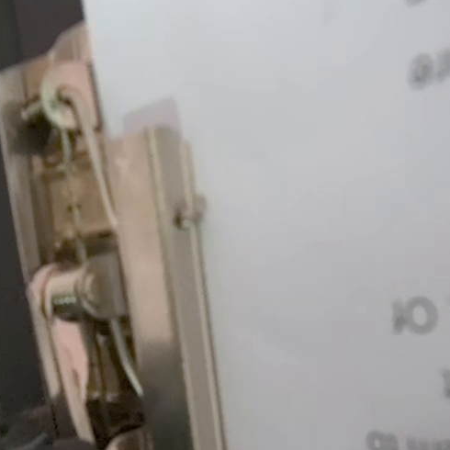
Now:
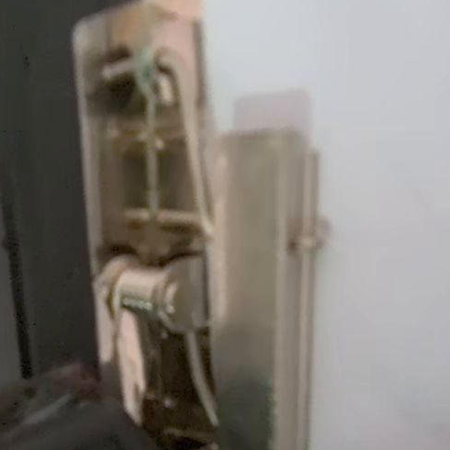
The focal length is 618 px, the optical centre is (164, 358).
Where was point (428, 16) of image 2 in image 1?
[239, 5]
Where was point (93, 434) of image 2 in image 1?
moved
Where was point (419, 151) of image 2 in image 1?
[247, 109]
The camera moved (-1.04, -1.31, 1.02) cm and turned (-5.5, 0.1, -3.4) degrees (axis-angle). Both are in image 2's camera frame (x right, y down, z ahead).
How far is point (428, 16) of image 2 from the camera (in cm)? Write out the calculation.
In image 1: (239, 5)
Lens distortion: small, but non-square pixels can throw off triangulation
Estimated depth ~ 4.6 cm
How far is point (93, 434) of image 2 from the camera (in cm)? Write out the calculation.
In image 1: it moved, so can't triangulate
Estimated depth ~ 7.7 cm
